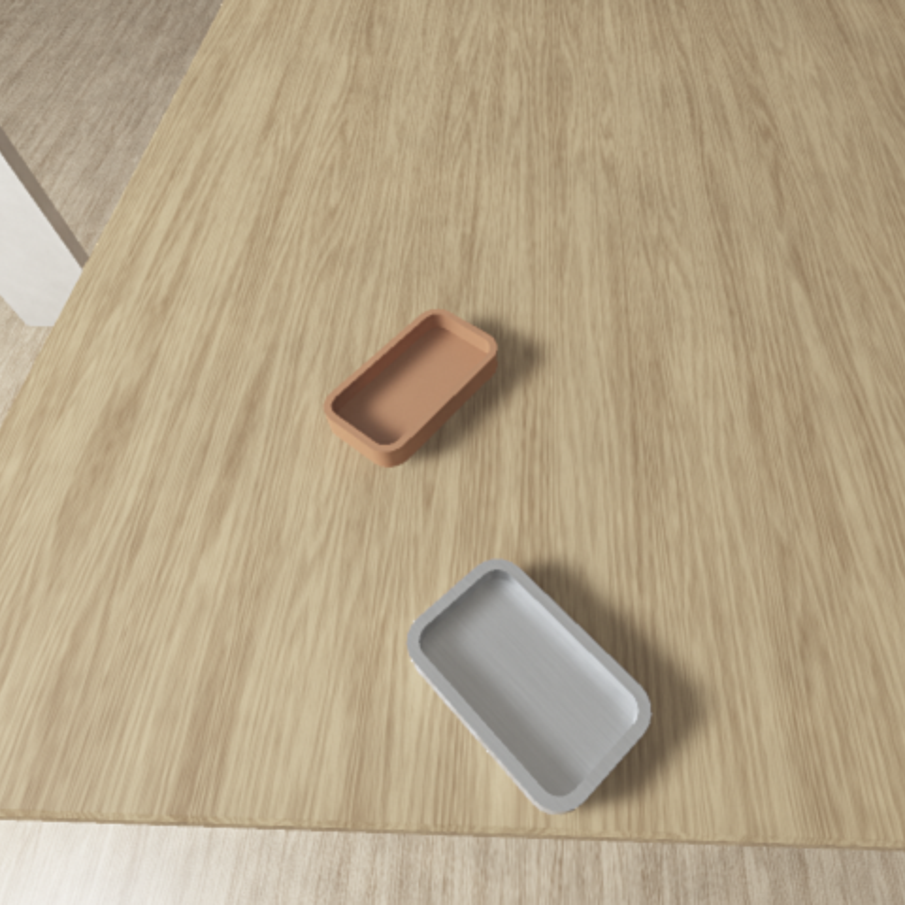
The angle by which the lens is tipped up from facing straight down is 33°.
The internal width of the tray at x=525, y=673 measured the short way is 4.2 centimeters.
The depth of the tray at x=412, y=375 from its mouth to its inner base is 0.9 centimeters.
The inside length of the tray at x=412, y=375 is 7.2 centimeters.
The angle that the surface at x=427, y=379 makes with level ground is 0°.
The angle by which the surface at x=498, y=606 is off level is 0°.
